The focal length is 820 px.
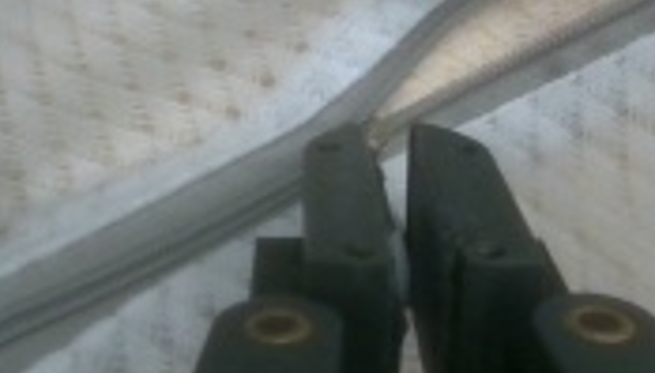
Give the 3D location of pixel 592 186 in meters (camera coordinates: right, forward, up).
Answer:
(0.041, 0.126, 0.000)

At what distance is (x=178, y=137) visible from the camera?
0.117m

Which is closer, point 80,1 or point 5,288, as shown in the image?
point 5,288

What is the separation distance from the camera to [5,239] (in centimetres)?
11.5

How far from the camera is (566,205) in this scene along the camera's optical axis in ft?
0.410

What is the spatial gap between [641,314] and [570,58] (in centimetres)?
6.7

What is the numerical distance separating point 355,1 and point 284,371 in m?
0.066

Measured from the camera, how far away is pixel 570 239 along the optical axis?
12.4 centimetres

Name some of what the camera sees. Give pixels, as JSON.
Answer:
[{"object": "slider", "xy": [378, 137]}]

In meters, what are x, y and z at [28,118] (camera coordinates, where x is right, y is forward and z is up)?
(-0.045, 0.122, 0.010)

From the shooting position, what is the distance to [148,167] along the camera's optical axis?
10.9cm

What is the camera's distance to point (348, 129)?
9.9 cm

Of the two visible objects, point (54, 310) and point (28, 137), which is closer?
point (54, 310)

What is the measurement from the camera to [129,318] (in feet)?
0.322

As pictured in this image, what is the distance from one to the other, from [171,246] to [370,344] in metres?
0.034

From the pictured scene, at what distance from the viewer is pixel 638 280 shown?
4.85 inches

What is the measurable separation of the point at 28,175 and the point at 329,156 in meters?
0.054

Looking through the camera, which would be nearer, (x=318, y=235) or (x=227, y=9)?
(x=318, y=235)
